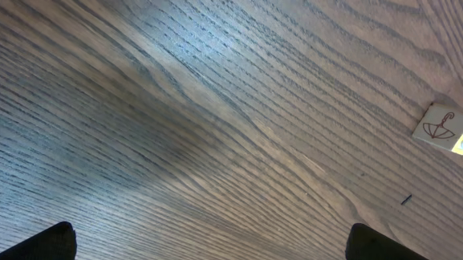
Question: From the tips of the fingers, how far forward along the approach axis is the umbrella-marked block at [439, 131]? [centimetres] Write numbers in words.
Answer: Eleven centimetres.

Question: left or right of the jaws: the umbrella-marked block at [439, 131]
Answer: Right.

